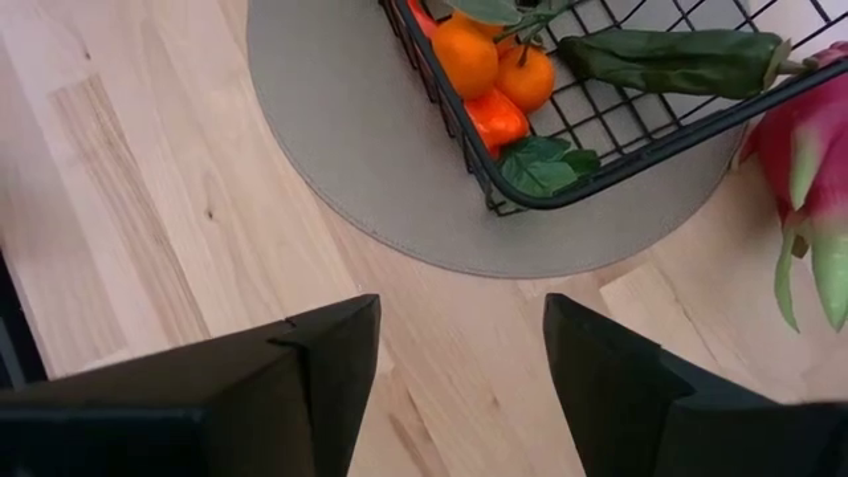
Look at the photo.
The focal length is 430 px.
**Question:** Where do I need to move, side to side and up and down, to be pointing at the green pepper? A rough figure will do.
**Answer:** 0.14 m to the right, 0.07 m up.

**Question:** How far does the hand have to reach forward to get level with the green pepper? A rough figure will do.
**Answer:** 0.20 m.

